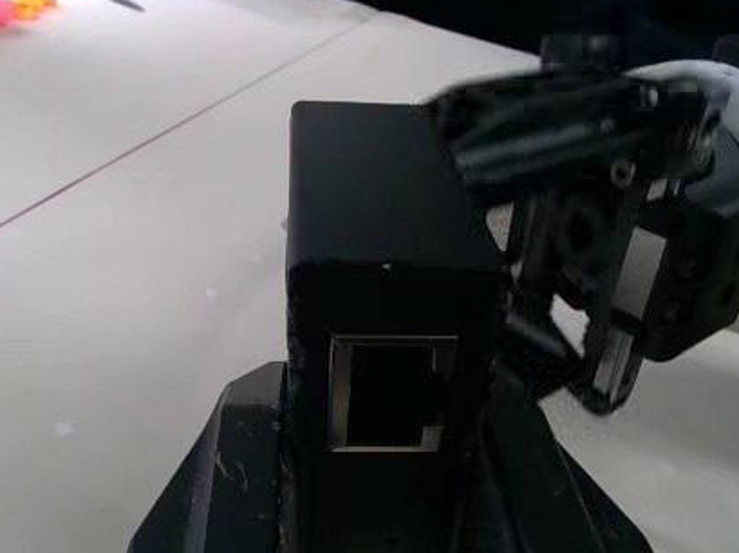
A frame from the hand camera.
[request] Does point [9, 42] lie farther from the camera than point [322, 543]? Write 1 for yes and 0 for no.
[reply] 1
[request] I'm wondering how far point [9, 42] is from point [407, 194]. A rough figure will do.
[reply] They're about 51 cm apart.
[request] What is the distance between the camera and point [598, 279]? A rough figure will do.
[reply] Roughly 16 cm.
